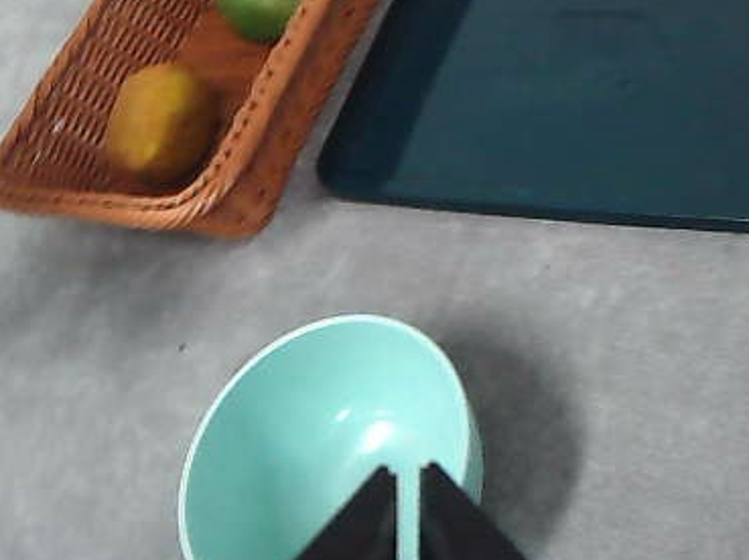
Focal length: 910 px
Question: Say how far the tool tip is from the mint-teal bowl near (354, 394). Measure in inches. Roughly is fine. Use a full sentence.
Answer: The Euclidean distance from the gripper fingertips to the mint-teal bowl is 10 inches.

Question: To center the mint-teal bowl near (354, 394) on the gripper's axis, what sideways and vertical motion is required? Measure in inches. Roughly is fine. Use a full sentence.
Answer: The sideways and vertical offset from the gripper's axis to the mint-teal bowl near (354, 394) is 1 inch to the left and 5 inches down.

